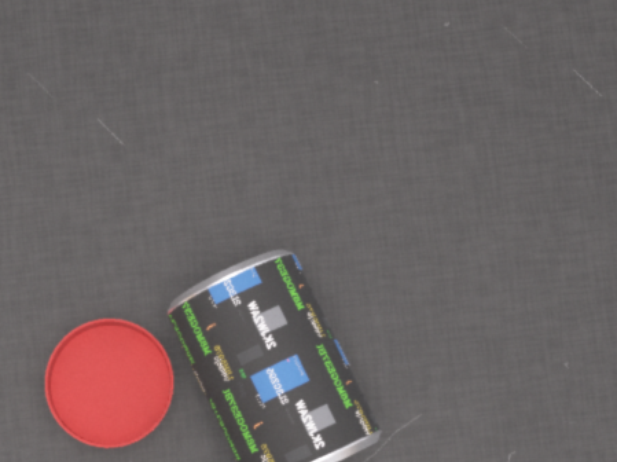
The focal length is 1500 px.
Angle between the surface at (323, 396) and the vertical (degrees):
67 degrees
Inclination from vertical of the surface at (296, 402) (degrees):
89 degrees
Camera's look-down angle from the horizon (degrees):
78 degrees
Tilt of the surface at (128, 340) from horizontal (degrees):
0 degrees
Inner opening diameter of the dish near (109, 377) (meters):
0.07 m
